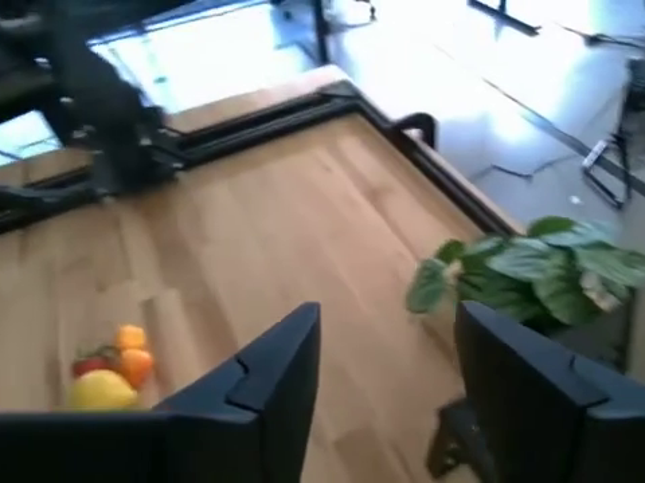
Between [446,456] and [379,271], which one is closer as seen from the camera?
[446,456]

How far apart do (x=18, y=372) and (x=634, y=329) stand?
0.57 meters

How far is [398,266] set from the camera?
0.51 m

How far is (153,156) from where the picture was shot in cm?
64.9

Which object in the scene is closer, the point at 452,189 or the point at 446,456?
the point at 446,456

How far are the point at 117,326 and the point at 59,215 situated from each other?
0.25m

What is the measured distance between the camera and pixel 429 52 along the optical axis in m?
2.71

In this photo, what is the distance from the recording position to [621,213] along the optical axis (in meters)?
1.64

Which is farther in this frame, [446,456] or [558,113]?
[558,113]

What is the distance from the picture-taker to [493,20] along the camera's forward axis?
2.94 metres

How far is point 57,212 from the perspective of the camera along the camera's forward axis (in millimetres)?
644

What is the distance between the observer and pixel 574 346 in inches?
10.70

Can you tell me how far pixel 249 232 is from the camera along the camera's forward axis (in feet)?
1.90

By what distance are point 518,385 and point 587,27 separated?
11.318 ft

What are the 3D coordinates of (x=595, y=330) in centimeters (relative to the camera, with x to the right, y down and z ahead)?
(18.3, 6.0, 27.7)

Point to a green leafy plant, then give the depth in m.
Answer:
[534,275], 0.321 m

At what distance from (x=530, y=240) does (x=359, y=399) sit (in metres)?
0.21

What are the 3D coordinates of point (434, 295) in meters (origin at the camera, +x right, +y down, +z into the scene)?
(0.102, 0.049, 0.386)
